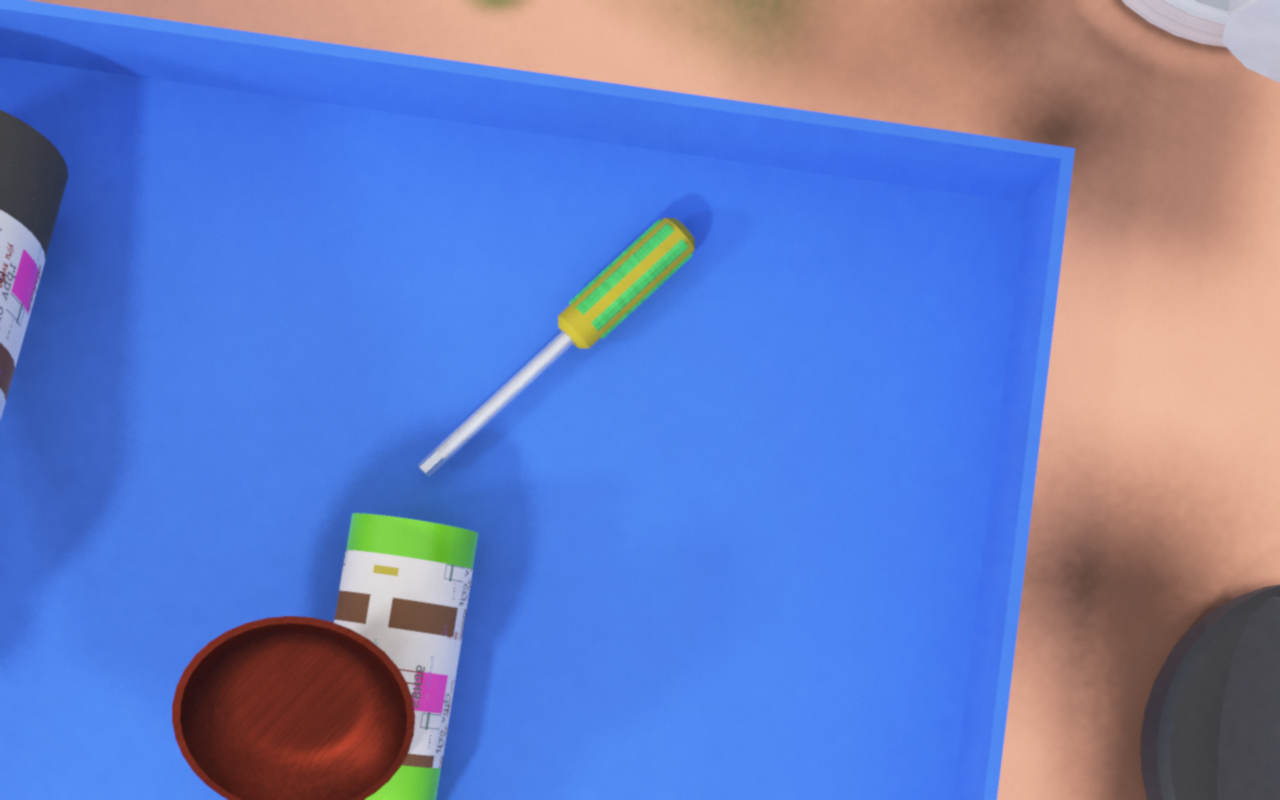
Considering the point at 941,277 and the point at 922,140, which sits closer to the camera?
the point at 922,140

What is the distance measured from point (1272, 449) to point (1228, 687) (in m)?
0.135

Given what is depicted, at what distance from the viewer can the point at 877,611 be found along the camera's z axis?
2.670 feet

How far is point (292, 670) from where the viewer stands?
740 millimetres

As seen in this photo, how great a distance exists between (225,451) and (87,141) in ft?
0.489

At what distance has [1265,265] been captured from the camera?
83.7 cm

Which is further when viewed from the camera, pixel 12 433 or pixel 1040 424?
pixel 12 433

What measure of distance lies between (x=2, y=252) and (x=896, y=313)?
0.364 meters

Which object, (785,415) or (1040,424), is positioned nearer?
(1040,424)

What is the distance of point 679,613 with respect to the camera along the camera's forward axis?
0.814m

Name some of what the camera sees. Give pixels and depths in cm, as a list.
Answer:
- screwdriver [587,319]: 81.2 cm

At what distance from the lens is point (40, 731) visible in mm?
809

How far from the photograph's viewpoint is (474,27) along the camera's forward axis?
0.853 metres

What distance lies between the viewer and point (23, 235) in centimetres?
76.8

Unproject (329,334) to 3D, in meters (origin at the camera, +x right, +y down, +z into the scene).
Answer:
(-0.132, -0.028, 0.831)

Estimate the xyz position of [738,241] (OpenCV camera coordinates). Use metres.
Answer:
(0.042, -0.068, 0.836)

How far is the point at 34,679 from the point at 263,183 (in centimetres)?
22.9

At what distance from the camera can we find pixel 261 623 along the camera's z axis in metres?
0.713
